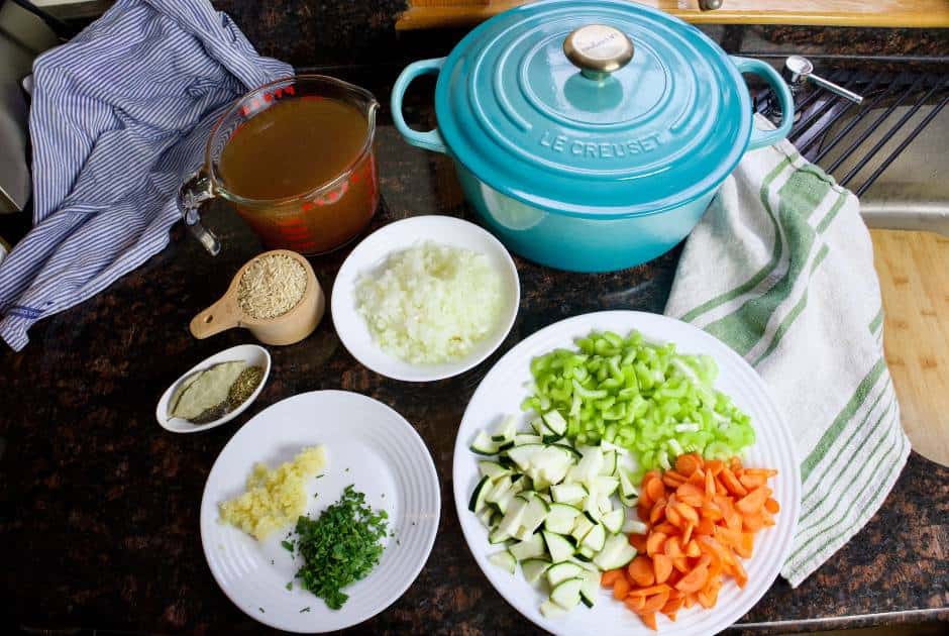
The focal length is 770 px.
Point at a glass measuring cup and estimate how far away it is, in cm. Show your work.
Pixel: (295, 210)
Edges: (182, 214), (372, 147)
Apparent size = sqrt((372 - 182)**2 + (214 - 147)**2) = 201 px
Physical size ~ 17.6 cm
Depth = focal length * physical size / apparent size = 770 * 17.6 / 201 = 67.4 cm
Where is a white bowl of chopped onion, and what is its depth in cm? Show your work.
Pixel: (425, 299)
Edges: (334, 321), (516, 275)
Apparent size = sqrt((516 - 334)**2 + (321 - 275)**2) = 188 px
Physical size ~ 15.9 cm
Depth = focal length * physical size / apparent size = 770 * 15.9 / 188 = 65.1 cm
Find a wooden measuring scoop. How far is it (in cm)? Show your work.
Pixel: (265, 326)
Edges: (191, 323), (325, 301)
Apparent size = sqrt((325 - 191)**2 + (323 - 301)**2) = 136 px
Physical size ~ 11.3 cm
Depth = focal length * physical size / apparent size = 770 * 11.3 / 136 = 64.0 cm
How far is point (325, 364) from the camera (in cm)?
67.4
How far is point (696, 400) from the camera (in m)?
0.606
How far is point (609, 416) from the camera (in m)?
0.608
